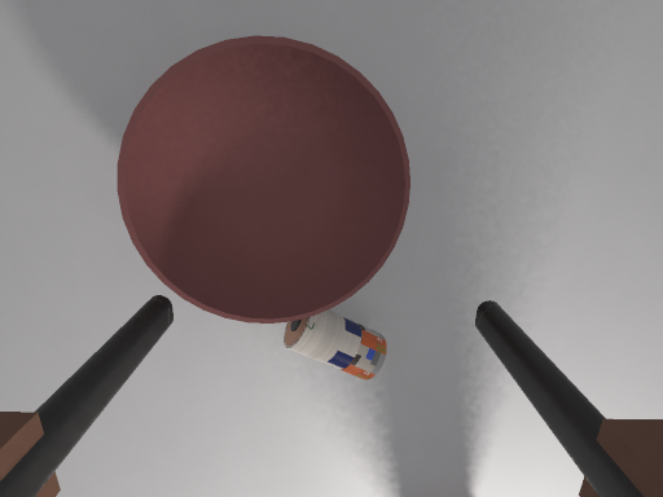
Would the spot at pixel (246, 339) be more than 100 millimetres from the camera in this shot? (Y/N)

Y

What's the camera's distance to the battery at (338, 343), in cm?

22.5 centimetres

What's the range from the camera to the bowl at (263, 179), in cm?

20.8 centimetres

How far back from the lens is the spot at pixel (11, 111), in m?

0.175 metres

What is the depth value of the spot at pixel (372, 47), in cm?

20.0 centimetres

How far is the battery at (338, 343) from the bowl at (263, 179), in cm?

10.9 centimetres

